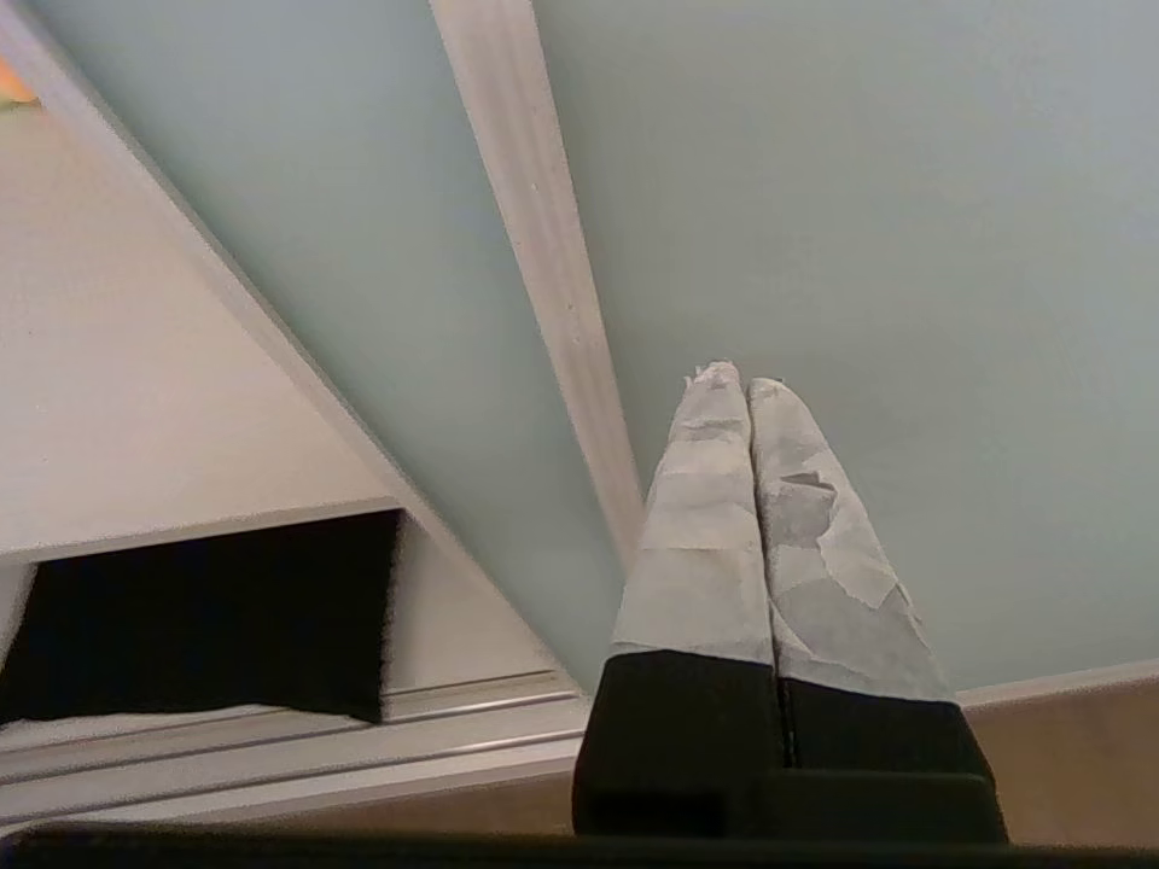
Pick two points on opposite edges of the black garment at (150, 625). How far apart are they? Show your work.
Real span ≈ 38.9 cm
Endpoints: (18, 631), (387, 616)
Span in the image = sqrt((387 - 18)^2 + (631 - 616)^2) = 369 px
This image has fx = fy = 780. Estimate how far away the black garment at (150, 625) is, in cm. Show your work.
Depth = focal length * real span / span in the image = 780 * 38.9 / 369 = 82.2 cm
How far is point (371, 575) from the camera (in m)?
0.832
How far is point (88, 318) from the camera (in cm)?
51.9
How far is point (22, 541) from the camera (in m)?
0.435
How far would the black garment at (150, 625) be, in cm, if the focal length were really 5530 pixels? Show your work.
Depth = focal length * real span / span in the image = 5530 * 38.9 / 369 = 583.0 cm
